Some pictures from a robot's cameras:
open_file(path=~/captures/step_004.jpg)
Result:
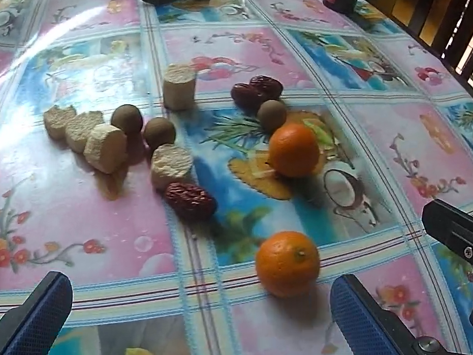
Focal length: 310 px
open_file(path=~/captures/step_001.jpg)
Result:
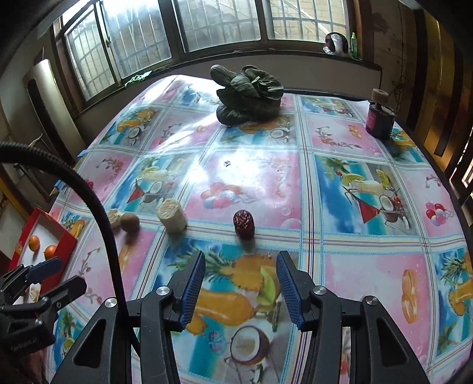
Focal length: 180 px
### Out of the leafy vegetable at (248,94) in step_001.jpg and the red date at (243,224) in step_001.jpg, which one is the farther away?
The leafy vegetable

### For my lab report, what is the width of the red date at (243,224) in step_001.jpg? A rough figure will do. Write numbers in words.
Two centimetres

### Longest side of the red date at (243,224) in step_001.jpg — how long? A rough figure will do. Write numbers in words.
Three centimetres

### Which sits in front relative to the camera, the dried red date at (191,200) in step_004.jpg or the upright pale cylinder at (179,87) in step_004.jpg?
The dried red date

